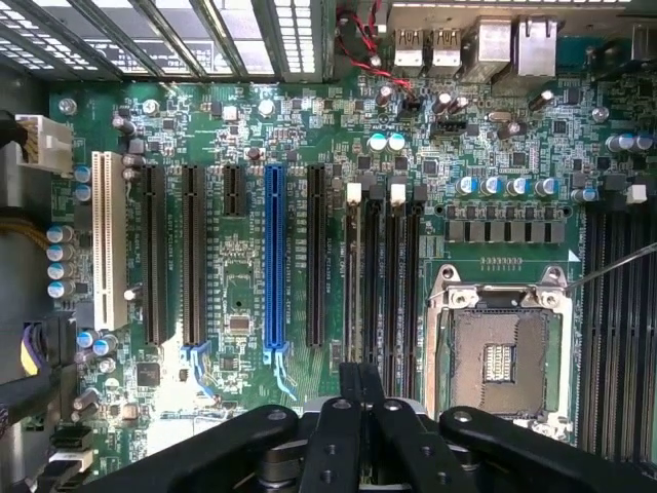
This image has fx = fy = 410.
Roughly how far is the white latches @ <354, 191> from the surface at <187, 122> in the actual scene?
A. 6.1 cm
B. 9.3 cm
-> B. 9.3 cm
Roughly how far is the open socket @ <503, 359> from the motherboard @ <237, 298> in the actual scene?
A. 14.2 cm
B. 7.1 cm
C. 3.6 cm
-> A. 14.2 cm
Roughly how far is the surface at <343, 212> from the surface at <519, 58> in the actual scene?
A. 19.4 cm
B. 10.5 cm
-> B. 10.5 cm
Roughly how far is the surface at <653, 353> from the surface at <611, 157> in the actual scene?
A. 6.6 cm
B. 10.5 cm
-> B. 10.5 cm
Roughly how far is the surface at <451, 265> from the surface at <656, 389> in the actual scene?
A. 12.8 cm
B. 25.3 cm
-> A. 12.8 cm
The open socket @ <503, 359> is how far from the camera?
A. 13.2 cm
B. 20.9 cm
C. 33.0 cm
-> B. 20.9 cm
